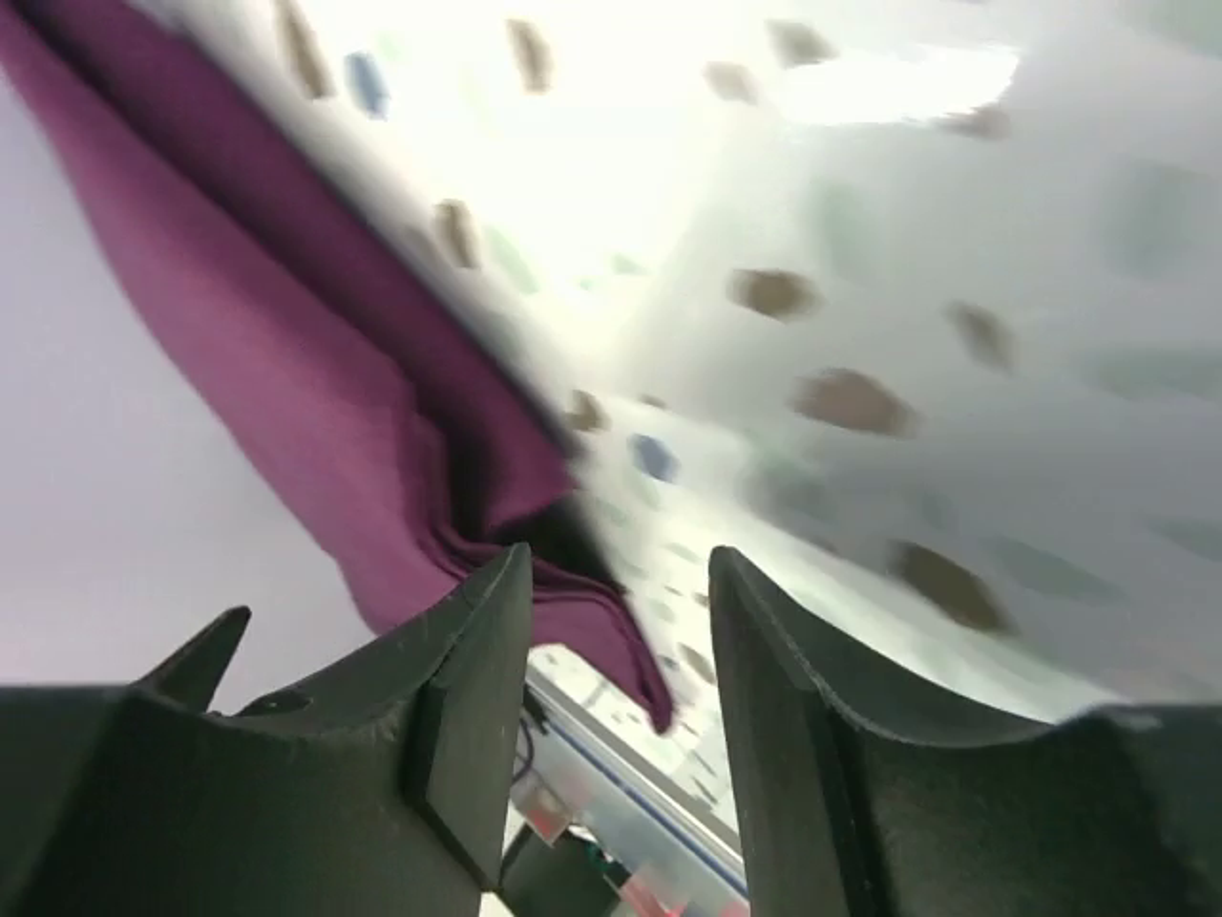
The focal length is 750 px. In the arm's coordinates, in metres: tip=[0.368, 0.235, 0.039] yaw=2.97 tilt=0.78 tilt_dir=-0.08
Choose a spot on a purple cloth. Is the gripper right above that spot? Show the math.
Purple cloth: at (363, 402)
Going straight down, the gripper lands at: (709, 481)
Error right in the image ≈ -0.073 m
Error up in the image ≈ -0.001 m
Image right, in the arm's axes = (cos(yaw), sin(yaw)) = (cos(2.97), sin(2.97)) = (-0.985, 0.171)
Image up, in the arm's axes = (-sin(yaw), cos(yaw)) = (-0.171, -0.985)
Move = error right × image right + error up × image up = -0.073 × (-0.985, 0.171) + (-0.001) × (-0.171, -0.985) = (0.072, -0.011) m
Goal = tip + move = (0.368, 0.235) + (0.072, -0.011) = (0.440, 0.224) m
Distance to move = √(0.072² + (-0.011)²) = 0.073 m
Lined up (within 0.02 m)? 0.073 ≥ 0.02, so no
